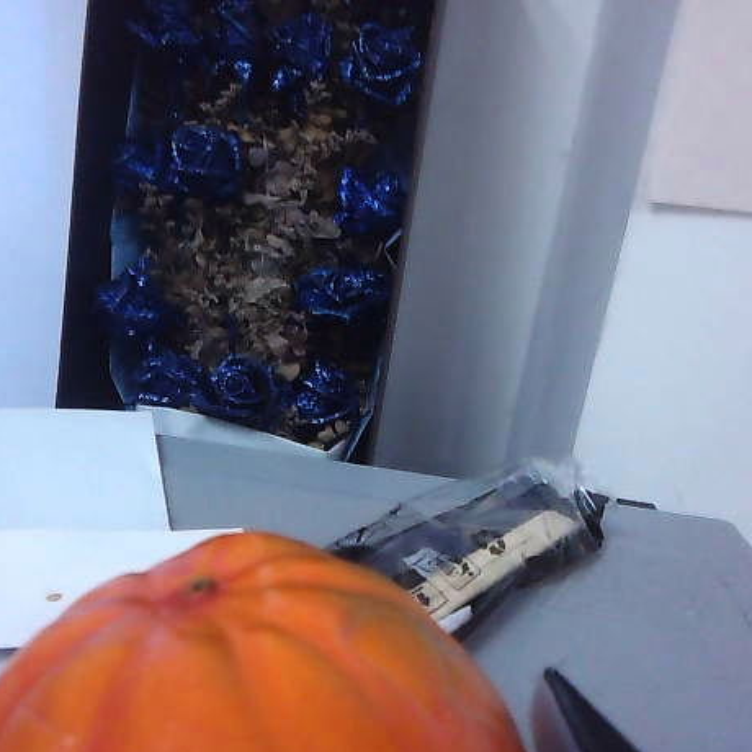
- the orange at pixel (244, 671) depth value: 7.8 cm
